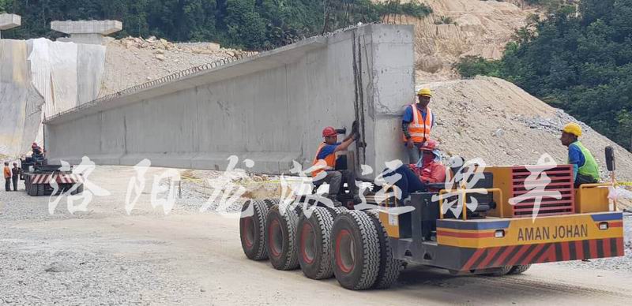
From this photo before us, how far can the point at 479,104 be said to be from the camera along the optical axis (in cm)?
3700

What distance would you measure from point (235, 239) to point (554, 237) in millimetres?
8721

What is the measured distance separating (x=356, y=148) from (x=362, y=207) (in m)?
0.87

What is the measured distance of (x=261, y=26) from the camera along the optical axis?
75062mm

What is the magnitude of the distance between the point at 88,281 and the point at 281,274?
2755 mm

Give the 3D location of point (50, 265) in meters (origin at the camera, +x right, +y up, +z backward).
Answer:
(-4.13, -1.75, -12.07)

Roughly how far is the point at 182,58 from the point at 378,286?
52340mm

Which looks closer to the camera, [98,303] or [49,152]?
[98,303]

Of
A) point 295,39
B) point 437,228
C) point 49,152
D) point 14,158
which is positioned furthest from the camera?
point 14,158

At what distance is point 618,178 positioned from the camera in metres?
33.9

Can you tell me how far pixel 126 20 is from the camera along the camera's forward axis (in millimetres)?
72750

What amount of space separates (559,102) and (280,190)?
26.8 metres

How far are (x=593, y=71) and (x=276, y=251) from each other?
127 ft

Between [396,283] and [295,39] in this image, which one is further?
[295,39]

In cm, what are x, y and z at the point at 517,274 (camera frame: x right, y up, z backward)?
(284, -171, -1098)

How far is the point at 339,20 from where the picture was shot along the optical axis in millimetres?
13406

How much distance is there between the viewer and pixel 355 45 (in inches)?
420

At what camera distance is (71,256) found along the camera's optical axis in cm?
1320

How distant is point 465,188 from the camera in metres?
8.66

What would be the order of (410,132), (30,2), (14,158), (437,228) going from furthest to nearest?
(30,2)
(14,158)
(410,132)
(437,228)

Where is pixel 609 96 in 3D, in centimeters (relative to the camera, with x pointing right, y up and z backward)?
(1622, 312, -4294)

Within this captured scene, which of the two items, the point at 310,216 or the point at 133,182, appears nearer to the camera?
the point at 310,216

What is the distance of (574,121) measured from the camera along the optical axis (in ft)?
127
